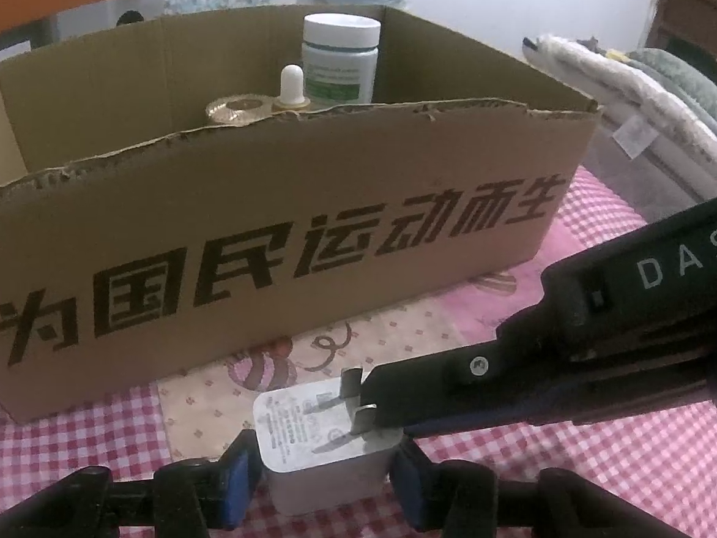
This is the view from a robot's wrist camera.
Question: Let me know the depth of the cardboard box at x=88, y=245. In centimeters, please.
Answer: about 12.1 centimeters

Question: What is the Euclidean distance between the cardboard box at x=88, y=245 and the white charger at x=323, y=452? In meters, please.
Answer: about 0.090 meters

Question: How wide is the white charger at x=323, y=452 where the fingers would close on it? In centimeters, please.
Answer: about 3.0 centimeters

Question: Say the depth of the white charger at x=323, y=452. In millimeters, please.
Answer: about 114 millimeters

